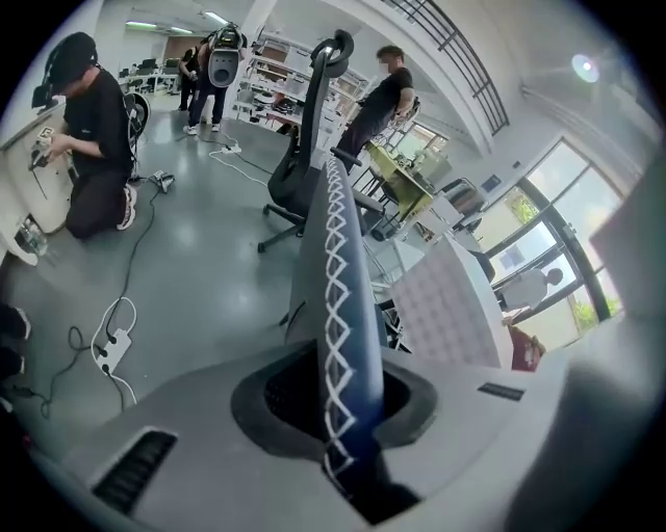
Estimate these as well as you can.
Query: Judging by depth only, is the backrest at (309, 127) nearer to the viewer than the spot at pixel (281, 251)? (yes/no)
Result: yes
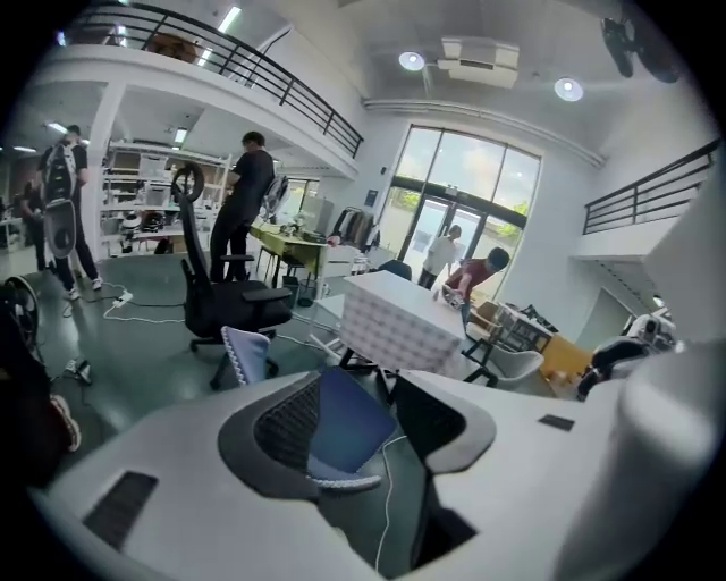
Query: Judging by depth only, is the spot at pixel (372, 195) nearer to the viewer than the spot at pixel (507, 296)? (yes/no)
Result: no
